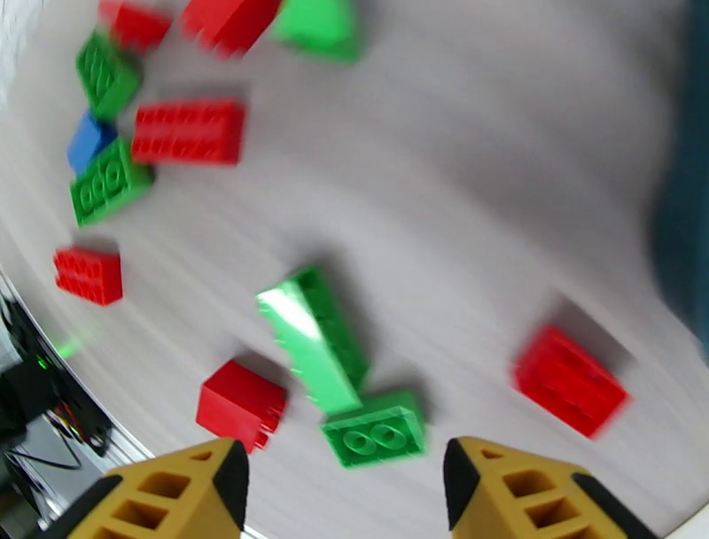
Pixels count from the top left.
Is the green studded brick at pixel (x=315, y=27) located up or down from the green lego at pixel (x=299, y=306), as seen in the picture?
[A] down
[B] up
B
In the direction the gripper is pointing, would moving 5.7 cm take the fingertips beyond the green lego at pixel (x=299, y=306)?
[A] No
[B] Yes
A
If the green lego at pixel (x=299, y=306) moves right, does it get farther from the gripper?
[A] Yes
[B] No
B
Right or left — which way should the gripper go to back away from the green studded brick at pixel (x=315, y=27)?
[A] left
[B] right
B
